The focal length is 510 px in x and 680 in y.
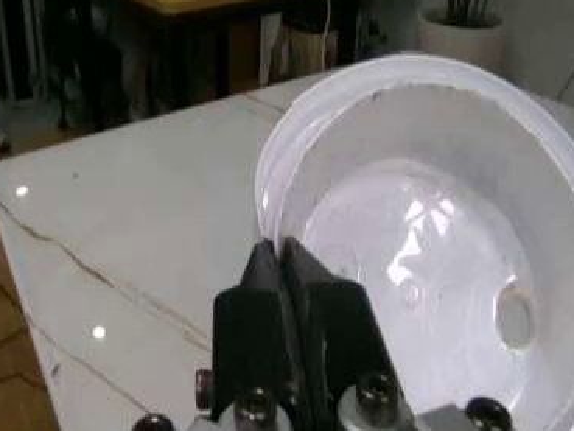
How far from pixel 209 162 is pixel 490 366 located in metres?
0.53

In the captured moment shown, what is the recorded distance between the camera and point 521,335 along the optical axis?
16.3 centimetres

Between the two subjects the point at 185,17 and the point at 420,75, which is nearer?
the point at 420,75

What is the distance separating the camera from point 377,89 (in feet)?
0.55

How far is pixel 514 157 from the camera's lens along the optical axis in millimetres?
168

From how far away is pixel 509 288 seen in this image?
0.17 meters

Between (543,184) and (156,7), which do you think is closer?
(543,184)

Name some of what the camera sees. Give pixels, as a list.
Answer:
- clear plastic lid [464,240]

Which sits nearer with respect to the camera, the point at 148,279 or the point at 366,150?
the point at 366,150

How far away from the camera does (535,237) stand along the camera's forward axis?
0.17 metres

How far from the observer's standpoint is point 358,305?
10.8cm

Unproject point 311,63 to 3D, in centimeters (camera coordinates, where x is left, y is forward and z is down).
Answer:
(-10.3, 235.5, -51.2)

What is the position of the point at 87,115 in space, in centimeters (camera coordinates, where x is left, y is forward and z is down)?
(103.8, 254.9, -38.8)

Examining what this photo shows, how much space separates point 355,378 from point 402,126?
93 millimetres

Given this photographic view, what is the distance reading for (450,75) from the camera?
0.554 ft

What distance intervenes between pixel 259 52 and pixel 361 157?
303.7cm

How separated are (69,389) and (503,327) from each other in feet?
1.03

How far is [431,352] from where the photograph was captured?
0.16m
